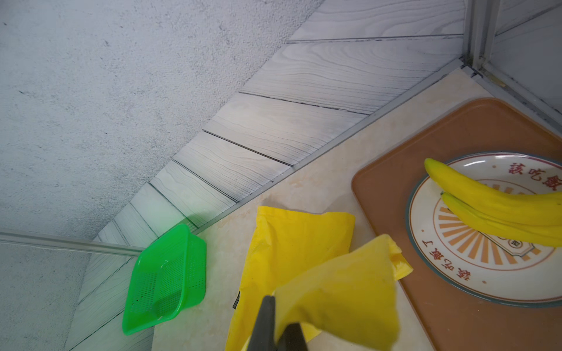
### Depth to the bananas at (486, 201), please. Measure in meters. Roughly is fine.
0.25

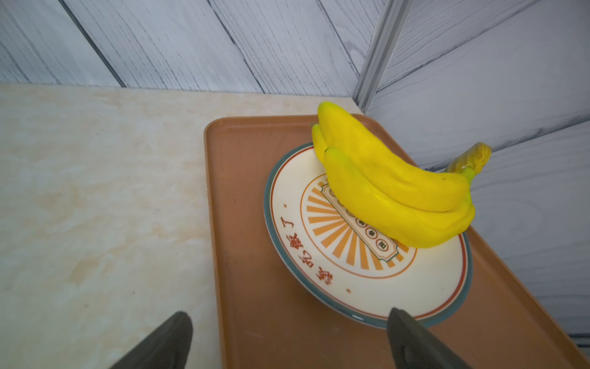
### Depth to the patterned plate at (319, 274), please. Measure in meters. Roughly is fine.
0.15

